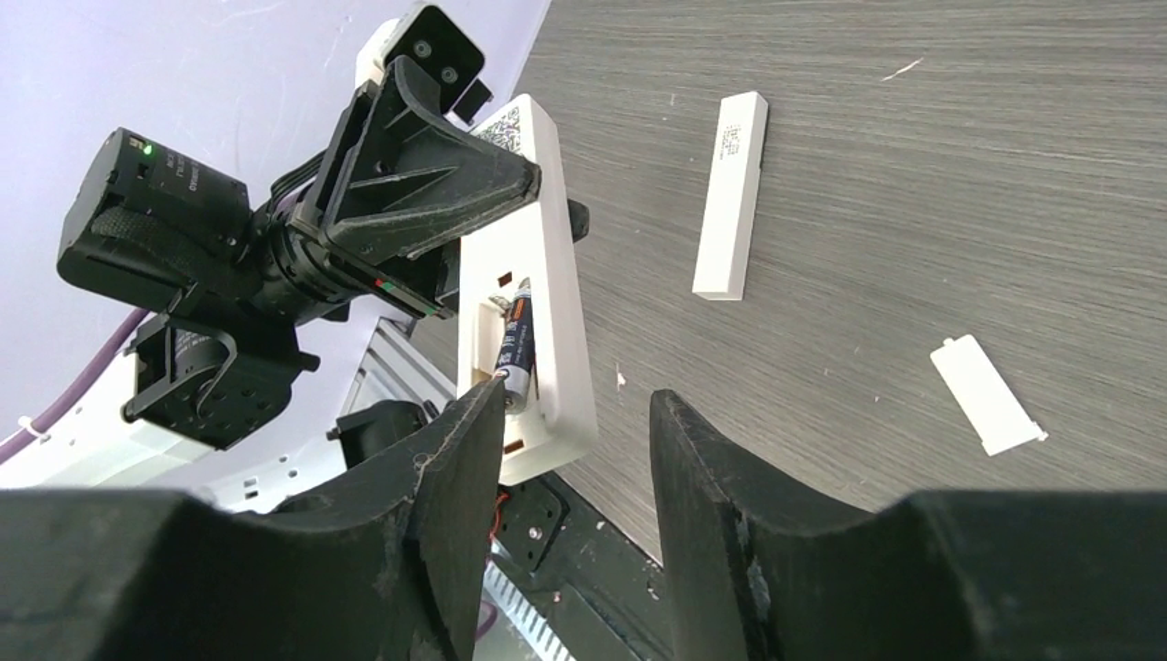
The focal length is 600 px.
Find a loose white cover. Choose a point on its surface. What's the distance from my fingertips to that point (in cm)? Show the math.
Where the fingertips would meet: pixel (574, 400), depth ≈ 14.9 cm
Loose white cover: pixel (986, 395), depth ≈ 31.4 cm
Forward = object depth − fingertip depth = 31.4 − 14.9 = 16.5 cm
Right of the fingertips ≈ 21.6 cm
Down from the fingertips ≈ 1.7 cm
Distance = √(forward² + right² + down²) = √(16.5² + 21.6² + 1.7²) = 27.2 cm
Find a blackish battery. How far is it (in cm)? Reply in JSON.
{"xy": [516, 346], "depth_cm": 16.6}
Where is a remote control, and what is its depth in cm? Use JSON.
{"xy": [541, 207], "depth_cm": 19.1}
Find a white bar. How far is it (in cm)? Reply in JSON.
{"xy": [730, 193], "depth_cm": 42.4}
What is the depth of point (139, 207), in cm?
24.2
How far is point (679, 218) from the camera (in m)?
0.481
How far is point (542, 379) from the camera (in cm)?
15.8
